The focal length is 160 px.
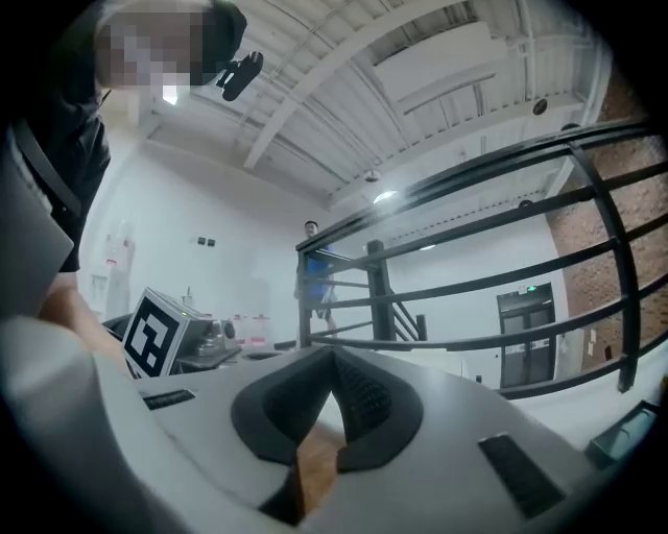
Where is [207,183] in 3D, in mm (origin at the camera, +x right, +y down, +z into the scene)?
(-1929, -1249, 1855)

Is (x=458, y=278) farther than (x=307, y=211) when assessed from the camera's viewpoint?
Yes

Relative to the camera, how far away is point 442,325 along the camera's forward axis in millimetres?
4369

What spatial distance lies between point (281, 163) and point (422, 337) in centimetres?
426.7

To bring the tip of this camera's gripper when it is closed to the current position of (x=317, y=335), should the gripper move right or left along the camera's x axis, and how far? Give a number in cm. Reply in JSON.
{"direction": "left", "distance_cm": 9.6}

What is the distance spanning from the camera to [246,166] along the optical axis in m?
2.235

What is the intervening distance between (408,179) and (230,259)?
381.8cm

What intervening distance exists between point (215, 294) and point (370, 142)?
3.382 meters

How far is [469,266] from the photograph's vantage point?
162.41 inches

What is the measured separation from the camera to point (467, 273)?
414.9cm

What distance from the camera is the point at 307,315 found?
102.9cm

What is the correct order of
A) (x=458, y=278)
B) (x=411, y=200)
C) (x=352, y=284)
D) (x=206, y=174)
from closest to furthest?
(x=411, y=200), (x=352, y=284), (x=206, y=174), (x=458, y=278)

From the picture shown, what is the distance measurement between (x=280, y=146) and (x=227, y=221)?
1.552 meters

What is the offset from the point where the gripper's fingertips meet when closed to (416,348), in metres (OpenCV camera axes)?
(0.295, 0.239, 0.364)

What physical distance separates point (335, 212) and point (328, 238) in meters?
3.054

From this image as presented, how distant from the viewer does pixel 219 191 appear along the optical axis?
198.6 cm

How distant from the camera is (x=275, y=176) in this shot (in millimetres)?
2722

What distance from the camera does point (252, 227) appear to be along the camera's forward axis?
7.506 ft

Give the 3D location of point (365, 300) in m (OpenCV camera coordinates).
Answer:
(0.144, 0.163, 0.694)

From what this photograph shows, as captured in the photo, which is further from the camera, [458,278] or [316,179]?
[458,278]

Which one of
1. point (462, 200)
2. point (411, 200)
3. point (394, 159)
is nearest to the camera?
point (411, 200)

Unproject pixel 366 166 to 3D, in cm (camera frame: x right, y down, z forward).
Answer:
(66.6, -199.4, 284.5)

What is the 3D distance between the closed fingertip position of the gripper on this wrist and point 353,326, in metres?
1.302

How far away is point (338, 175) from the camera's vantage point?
120.55 inches

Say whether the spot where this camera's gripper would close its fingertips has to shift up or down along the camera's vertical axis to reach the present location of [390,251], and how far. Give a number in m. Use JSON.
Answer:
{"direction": "up", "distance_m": 0.107}

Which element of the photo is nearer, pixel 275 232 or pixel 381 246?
pixel 381 246

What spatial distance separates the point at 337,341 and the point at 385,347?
278 millimetres
